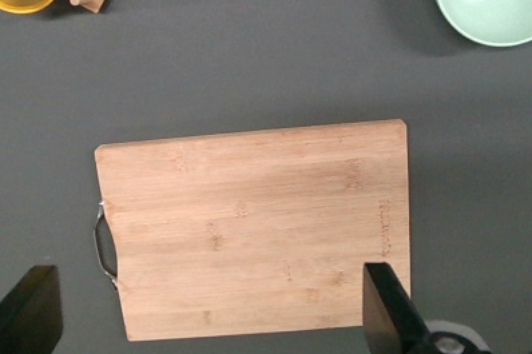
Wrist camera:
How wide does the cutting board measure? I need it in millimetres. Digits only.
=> 325
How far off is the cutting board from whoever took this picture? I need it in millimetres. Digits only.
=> 571
